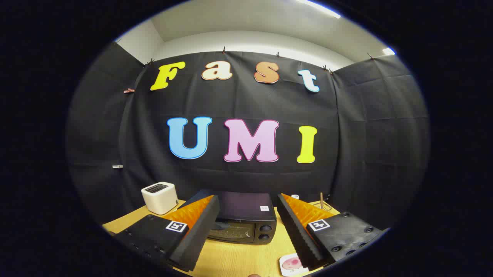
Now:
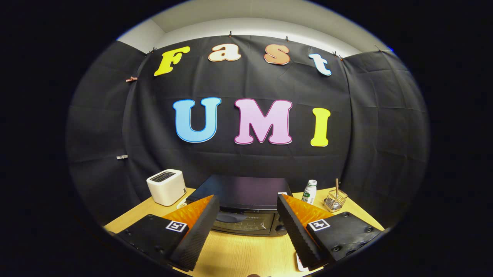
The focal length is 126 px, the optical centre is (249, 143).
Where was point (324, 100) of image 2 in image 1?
[311, 118]
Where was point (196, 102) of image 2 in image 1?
[189, 121]
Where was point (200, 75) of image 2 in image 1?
[193, 93]
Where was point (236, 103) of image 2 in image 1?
[226, 123]
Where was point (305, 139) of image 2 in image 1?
[292, 156]
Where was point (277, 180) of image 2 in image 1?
[263, 195]
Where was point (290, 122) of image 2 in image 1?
[277, 141]
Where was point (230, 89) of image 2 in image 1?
[220, 108]
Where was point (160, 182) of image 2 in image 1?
[154, 193]
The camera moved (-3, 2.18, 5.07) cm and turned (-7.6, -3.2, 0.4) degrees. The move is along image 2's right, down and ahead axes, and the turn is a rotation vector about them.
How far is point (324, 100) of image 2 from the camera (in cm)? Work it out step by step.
Same point in image 1: (311, 118)
Lens distortion: too large to triangulate
Estimated depth ≈ 78.2 cm
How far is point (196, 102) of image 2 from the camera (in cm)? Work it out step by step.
Same point in image 1: (189, 121)
Lens distortion: too large to triangulate
Estimated depth ≈ 71.8 cm
